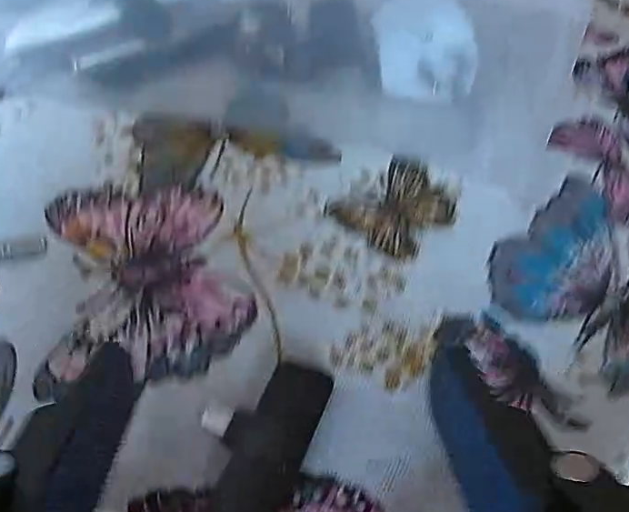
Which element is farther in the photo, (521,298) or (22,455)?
(521,298)

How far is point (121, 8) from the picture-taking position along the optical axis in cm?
17.2

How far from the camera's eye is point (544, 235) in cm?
17.4

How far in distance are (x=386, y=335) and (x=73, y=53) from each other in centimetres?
15.8

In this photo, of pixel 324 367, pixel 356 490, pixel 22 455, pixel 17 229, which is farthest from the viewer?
pixel 17 229

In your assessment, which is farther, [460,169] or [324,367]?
[460,169]

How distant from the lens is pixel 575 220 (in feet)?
0.58

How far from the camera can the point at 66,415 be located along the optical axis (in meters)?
0.08

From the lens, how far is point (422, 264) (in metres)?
0.17

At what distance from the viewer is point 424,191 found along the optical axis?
0.19m

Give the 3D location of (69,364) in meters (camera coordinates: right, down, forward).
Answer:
(-0.067, 0.031, 0.142)

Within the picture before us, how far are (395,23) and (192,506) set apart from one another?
0.458ft

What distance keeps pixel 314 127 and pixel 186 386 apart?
0.337 feet

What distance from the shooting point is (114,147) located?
0.20 meters

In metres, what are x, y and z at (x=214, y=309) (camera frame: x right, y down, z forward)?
(-0.028, 0.015, 0.155)

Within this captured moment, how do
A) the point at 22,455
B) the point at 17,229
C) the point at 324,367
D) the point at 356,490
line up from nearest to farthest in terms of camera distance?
the point at 22,455 → the point at 356,490 → the point at 324,367 → the point at 17,229

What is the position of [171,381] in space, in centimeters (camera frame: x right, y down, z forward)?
(-3.7, 3.3, 14.1)

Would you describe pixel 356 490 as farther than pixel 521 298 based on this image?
No

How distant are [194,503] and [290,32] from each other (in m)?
0.14

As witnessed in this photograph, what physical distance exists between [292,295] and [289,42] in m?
0.08

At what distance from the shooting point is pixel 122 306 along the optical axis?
0.510ft

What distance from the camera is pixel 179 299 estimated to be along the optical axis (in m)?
0.16

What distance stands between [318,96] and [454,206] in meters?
0.06
